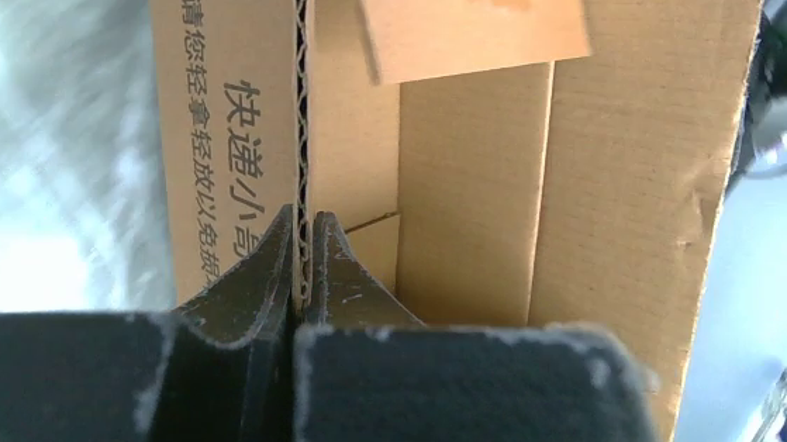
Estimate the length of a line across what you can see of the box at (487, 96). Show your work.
Physical size ≈ 20.8 cm
Edge pixels: (153, 33), (733, 143)
Size in pixels = √((733 - 153)² + (143 - 33)²) = 590 px
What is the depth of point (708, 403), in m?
0.633
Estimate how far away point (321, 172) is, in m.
0.274
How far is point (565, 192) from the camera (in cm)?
24.2
